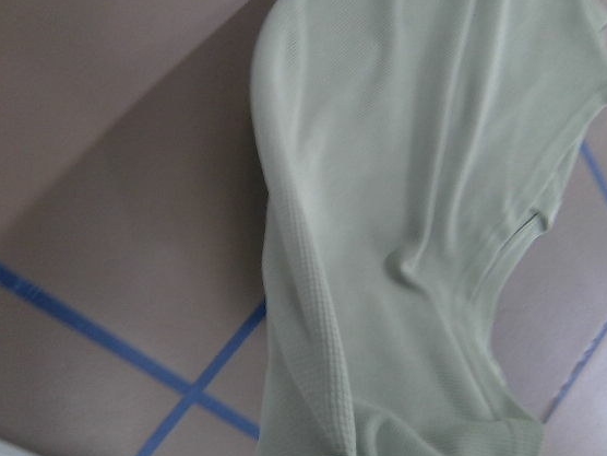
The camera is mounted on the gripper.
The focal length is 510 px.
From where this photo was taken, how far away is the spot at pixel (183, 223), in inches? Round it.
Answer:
about 13 inches
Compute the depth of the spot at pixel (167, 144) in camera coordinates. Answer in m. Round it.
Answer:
about 0.32 metres
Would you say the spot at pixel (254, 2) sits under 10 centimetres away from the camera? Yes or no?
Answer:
no
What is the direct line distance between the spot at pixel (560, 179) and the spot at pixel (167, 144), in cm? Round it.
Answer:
about 38 centimetres
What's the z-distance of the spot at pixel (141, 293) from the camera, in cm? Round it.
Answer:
about 33 centimetres
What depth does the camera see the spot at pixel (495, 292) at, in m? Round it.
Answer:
about 0.46 metres
